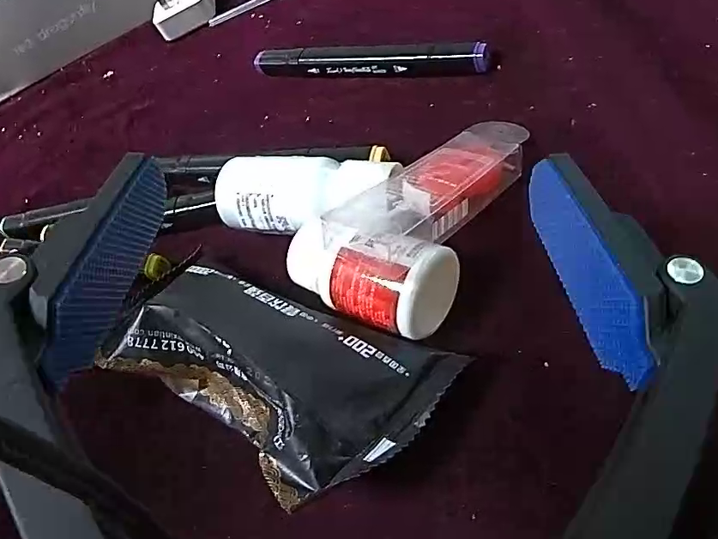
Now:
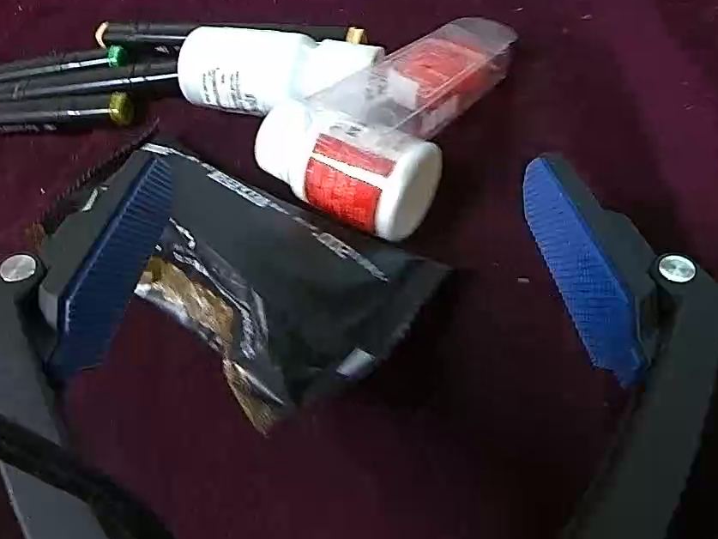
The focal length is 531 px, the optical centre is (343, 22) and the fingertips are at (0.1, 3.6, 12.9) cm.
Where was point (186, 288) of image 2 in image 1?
[229, 393]
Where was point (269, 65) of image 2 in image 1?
[297, 188]
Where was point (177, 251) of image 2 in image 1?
[218, 359]
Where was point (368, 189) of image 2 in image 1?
[387, 293]
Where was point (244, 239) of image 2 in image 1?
[276, 346]
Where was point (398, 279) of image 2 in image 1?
[420, 374]
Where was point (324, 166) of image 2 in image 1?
[346, 276]
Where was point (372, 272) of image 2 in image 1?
[395, 368]
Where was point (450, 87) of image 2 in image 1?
[459, 192]
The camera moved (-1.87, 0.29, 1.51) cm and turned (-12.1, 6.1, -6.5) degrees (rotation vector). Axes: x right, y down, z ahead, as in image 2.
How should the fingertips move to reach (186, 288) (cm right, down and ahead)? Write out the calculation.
In image 1: (229, 393)
Lens distortion: too large to triangulate
Depth ≈ 15.7 cm
Right of the camera ≈ -5.3 cm
Down from the camera ≈ 9.0 cm
Offset = (right, down, depth) - fingertips = (-5.3, 9.0, 15.7) - (0.1, 3.6, 12.9) = (-5.4, 5.4, 2.8) cm
Between the fingers? no
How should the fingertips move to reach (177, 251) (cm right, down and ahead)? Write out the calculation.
In image 1: (218, 359)
Lens distortion: too large to triangulate
Depth ≈ 15.5 cm
Right of the camera ≈ -5.4 cm
Down from the camera ≈ 7.4 cm
Offset = (right, down, depth) - fingertips = (-5.4, 7.4, 15.5) - (0.1, 3.6, 12.9) = (-5.5, 3.8, 2.6) cm
Between the fingers? no
